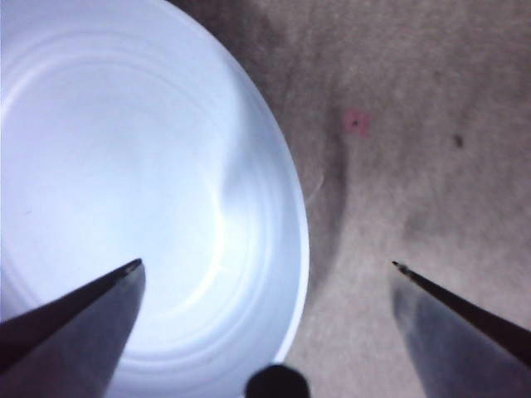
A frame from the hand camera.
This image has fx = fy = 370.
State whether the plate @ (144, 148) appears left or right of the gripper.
To line up with the plate, the gripper must shift left.
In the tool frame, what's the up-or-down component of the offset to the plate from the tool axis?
In the tool frame, the up-or-down offset from the tool line to the plate is 3.0 centimetres up.
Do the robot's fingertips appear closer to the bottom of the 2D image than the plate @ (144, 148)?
Yes.
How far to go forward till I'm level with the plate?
The forward distance from the fingertips along the gripper's pointing direction to the plate is 5.7 centimetres.
